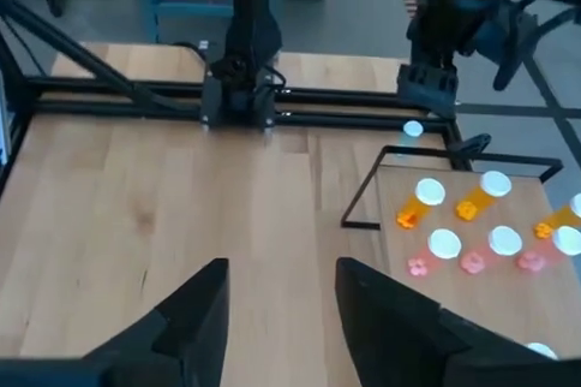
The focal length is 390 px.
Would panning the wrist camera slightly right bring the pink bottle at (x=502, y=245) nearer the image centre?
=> Yes
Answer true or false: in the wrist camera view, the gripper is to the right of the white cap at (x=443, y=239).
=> False
